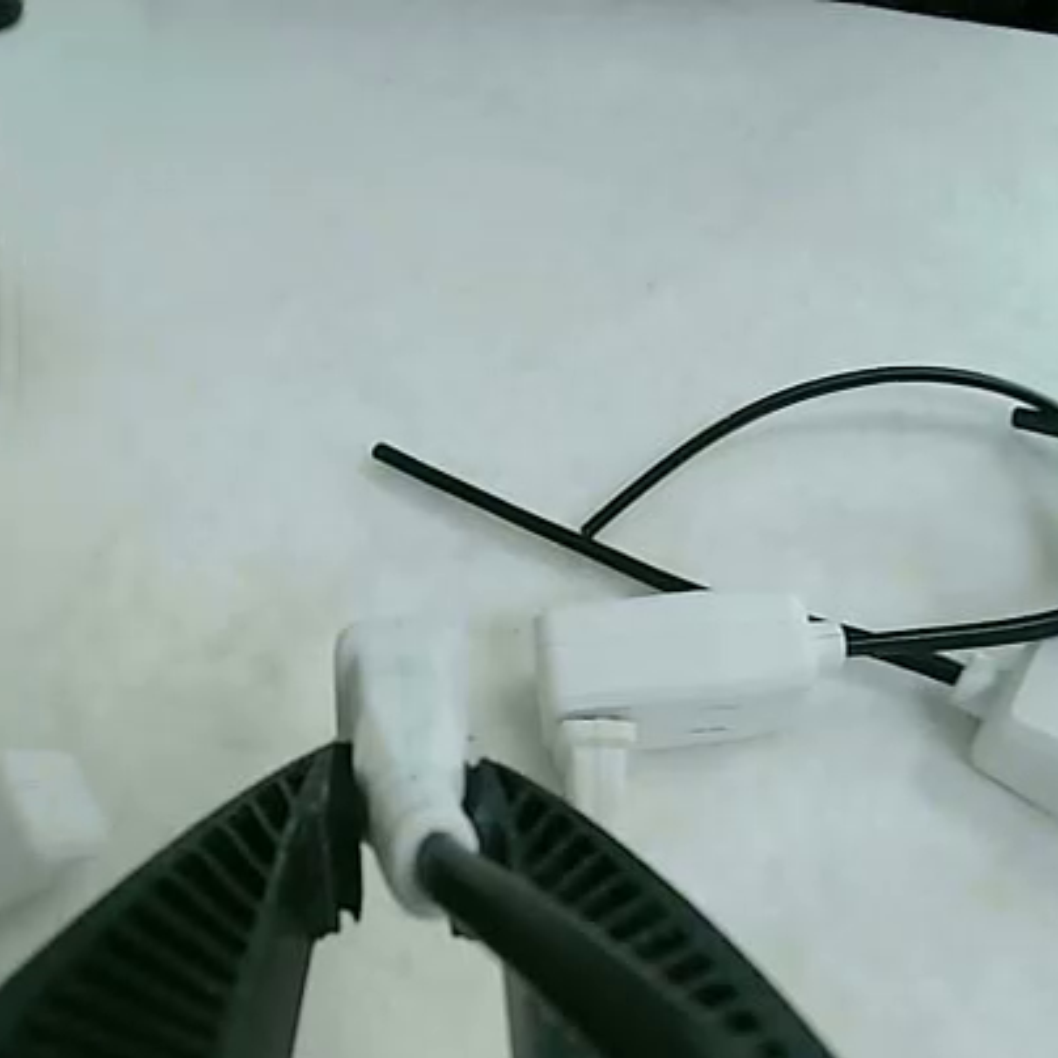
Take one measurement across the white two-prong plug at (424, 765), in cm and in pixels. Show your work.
Real size ≈ 1.3 cm
Edge pixels: (355, 769), (465, 764)
Size in the image = √((465 − 355)² + (769 − 764)²) = 110 px
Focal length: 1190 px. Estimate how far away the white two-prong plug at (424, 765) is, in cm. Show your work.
Distance from the camera = focal length × real size ÷ size in the image = 1190 × 1.3 ÷ 110 = 14.1 cm
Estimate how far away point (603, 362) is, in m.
0.29
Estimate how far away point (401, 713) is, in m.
0.14
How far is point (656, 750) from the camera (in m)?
0.23
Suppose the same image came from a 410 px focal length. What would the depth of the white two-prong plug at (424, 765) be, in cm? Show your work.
Distance from the camera = focal length × real size ÷ size in the image = 410 × 1.3 ÷ 110 = 4.8 cm
